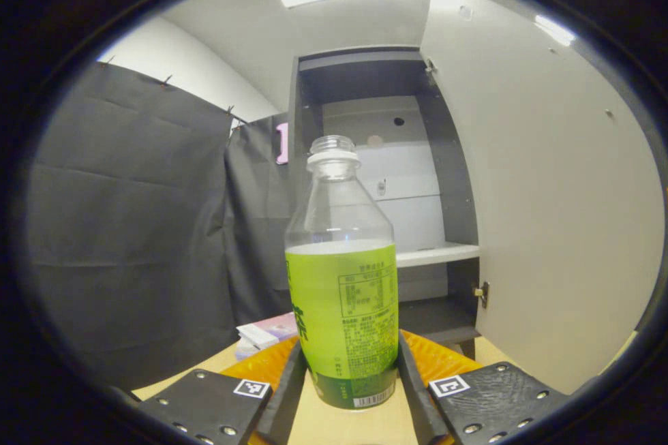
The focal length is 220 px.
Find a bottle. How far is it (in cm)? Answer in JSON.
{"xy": [342, 272], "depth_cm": 8.1}
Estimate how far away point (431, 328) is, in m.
0.196
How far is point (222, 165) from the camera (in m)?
0.511
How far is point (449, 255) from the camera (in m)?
0.174
